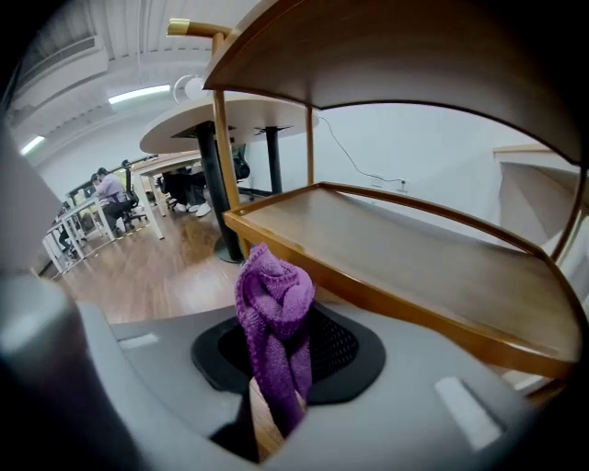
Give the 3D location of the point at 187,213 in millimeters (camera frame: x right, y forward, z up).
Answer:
(-1524, 1674, 268)

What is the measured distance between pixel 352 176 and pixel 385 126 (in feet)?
1.424

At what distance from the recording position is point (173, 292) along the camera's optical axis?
574mm

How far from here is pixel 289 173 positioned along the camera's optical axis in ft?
4.894

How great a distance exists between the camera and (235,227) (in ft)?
0.636

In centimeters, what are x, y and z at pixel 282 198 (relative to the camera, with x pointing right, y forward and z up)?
(-2.4, 28.0, 7.1)

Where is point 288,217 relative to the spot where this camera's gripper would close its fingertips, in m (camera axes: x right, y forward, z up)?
(-0.003, 0.109, 0.077)

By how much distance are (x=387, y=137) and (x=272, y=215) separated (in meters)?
1.012

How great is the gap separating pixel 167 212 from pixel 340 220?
2805 mm

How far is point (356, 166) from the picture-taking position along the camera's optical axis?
3.155 ft

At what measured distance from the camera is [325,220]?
20.8 centimetres

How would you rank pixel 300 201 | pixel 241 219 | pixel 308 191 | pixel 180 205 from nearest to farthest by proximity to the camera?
pixel 241 219
pixel 300 201
pixel 308 191
pixel 180 205

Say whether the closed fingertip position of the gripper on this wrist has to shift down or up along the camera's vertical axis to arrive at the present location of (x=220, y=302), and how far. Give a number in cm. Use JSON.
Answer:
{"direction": "down", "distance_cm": 26.2}

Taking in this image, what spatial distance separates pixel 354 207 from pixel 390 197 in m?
0.100

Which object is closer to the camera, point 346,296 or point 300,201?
point 346,296

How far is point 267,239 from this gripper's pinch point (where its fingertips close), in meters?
0.067

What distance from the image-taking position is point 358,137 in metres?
0.847

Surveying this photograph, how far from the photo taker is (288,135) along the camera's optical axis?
0.898 metres

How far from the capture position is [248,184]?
215.8 cm

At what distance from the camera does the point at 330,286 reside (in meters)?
0.111

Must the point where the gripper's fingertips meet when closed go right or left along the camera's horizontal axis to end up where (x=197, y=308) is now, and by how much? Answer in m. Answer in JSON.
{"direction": "left", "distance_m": 0.435}

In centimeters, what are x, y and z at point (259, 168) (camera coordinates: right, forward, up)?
(-50.6, 183.1, 90.6)

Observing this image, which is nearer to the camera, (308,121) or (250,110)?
(308,121)

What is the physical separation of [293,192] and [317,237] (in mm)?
166

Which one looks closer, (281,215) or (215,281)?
(281,215)

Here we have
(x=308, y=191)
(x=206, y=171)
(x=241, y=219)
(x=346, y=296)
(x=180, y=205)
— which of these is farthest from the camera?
(x=180, y=205)

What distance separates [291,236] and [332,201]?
15.0 cm
